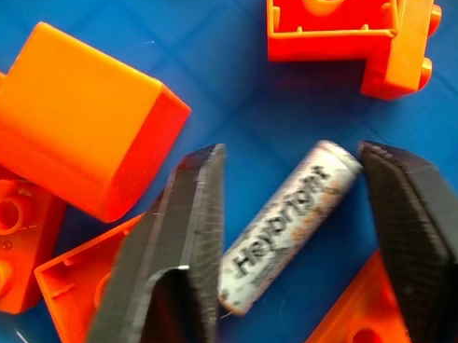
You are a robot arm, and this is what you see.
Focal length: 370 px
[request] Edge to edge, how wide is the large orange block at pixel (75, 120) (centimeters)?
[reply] 4.4 centimeters
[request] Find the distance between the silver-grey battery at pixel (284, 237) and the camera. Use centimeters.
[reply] 9.3 centimeters
